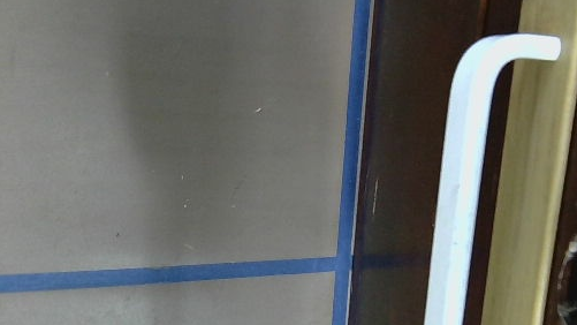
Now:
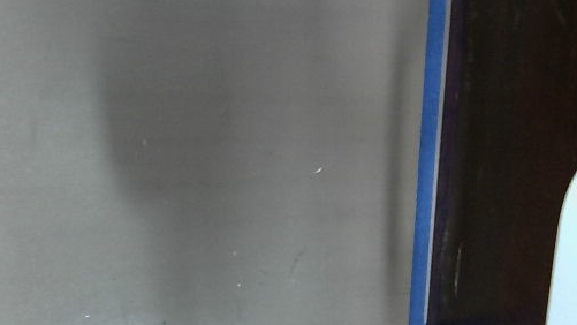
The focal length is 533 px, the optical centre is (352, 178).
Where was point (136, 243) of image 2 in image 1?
[96, 162]
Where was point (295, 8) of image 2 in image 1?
out of view
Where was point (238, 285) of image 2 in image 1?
[185, 206]
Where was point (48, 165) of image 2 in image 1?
[22, 87]
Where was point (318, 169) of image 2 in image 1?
[258, 109]
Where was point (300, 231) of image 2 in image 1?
[241, 162]
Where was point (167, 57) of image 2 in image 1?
[129, 1]
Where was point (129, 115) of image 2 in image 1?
[94, 49]
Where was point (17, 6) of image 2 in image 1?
out of view
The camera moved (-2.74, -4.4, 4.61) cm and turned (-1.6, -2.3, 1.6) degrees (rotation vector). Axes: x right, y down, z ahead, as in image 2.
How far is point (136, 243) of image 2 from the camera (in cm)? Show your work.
Match in image 1: (96, 162)
Lens distortion: small
Corrected for the turn = (96, 162) rotated by (1.6, 2.3, -1.6) degrees = (121, 154)
Disparity in y = 154 - 243 = -89 px
Pixels from centre = 154 - 178 = -24 px
Depth = (focal length * move down - pixels from centre * move ahead) / disparity = (533 * (-4.4) - (-24) * 4.61) / (-89) = (-2345.2 - (-110.64)) / (-89) = -2234.56 / (-89) = 25.1 cm
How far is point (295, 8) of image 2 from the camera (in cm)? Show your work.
Match in image 1: out of view, so can't triangulate
Estimated depth ≈ 25.2 cm
